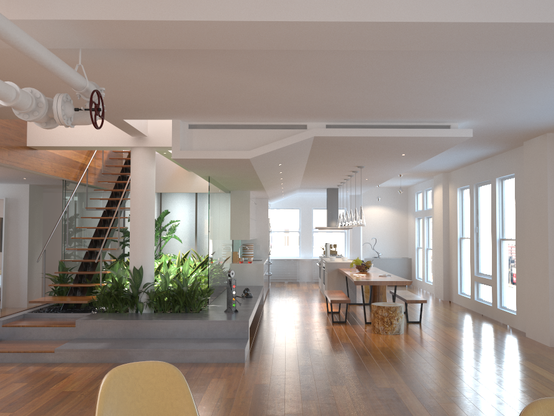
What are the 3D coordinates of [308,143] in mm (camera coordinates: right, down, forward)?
(381, -776, 6682)

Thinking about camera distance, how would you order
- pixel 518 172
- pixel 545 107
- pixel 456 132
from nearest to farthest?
pixel 545 107
pixel 456 132
pixel 518 172

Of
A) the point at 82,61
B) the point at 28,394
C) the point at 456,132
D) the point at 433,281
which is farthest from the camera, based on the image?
the point at 433,281

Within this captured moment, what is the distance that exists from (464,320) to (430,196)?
505cm

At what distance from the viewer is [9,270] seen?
10.6 meters

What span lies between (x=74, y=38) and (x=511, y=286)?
24.4 ft

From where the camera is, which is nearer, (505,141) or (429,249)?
(505,141)

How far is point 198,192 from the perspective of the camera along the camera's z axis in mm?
11684

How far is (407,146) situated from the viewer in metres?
6.94

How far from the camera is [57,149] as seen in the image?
7721 millimetres

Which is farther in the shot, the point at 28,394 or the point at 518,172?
the point at 518,172

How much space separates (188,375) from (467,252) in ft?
22.7

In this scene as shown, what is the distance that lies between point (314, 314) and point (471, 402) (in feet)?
16.6

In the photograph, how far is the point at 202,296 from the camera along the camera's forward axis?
7.72 m

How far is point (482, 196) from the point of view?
32.2 feet

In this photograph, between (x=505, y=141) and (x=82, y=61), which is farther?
(x=505, y=141)

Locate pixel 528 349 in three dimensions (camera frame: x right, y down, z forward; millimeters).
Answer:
(3105, 1742, 6708)

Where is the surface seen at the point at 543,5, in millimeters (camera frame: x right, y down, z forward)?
(1514, -1149, 3098)

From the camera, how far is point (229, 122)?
21.0ft

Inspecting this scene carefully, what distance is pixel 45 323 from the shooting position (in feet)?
22.4

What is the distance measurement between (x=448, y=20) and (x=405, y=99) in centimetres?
214

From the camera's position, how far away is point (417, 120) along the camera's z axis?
245 inches

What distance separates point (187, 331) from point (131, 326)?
0.68 metres
